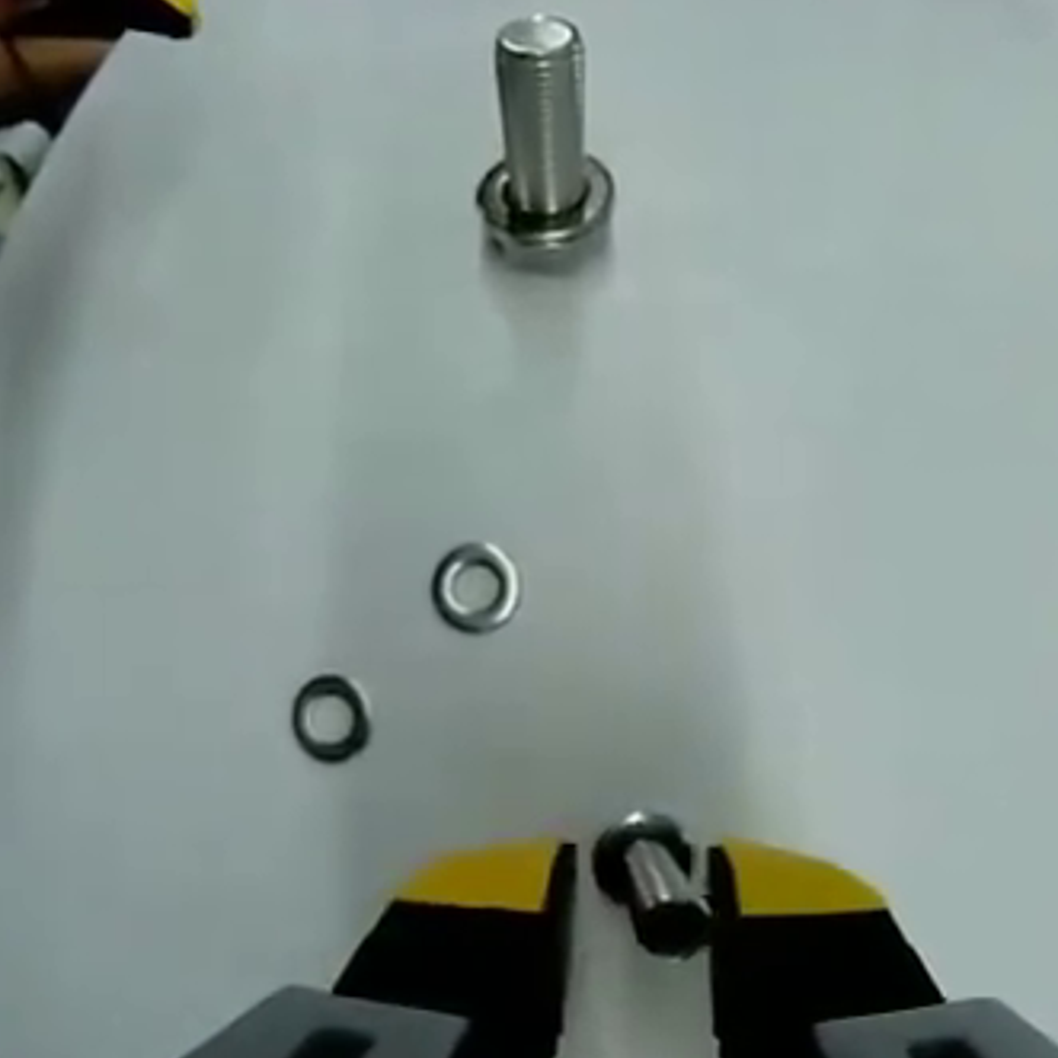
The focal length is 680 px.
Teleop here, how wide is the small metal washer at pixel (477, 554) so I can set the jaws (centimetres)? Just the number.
1.9
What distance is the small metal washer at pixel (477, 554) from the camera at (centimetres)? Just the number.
14.7
